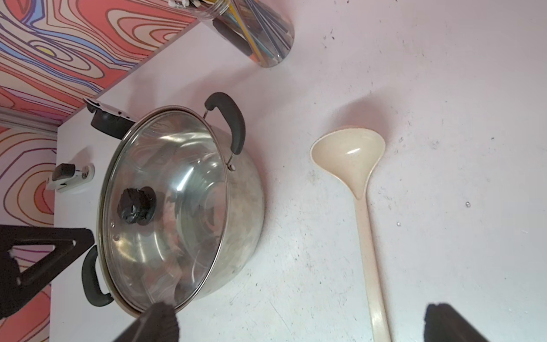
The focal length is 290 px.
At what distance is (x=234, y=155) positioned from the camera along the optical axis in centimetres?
36.8

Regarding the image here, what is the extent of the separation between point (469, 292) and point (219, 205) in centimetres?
37.8

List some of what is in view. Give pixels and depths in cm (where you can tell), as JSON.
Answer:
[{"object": "black knob", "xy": [137, 205]}, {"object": "spoon", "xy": [362, 210], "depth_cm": 37.2}]

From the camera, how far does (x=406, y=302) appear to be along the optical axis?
1.095 feet

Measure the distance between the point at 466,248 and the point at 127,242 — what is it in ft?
1.59

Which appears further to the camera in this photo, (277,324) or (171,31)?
(171,31)

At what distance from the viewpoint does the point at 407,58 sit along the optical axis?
365 mm

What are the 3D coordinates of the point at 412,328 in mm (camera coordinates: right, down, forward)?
(160, 168, 327)

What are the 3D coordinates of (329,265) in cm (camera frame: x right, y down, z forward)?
(7.7, 11.7, 39.3)

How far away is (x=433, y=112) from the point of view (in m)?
0.34

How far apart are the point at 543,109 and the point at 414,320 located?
0.26 metres

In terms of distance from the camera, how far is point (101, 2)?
1.938 feet

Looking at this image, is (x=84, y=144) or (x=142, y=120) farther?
(x=84, y=144)

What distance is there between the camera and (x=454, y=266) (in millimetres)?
310

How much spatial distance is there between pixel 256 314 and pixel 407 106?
349mm

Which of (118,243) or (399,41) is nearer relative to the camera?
(399,41)

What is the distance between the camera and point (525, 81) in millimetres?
289

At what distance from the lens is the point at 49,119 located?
898mm
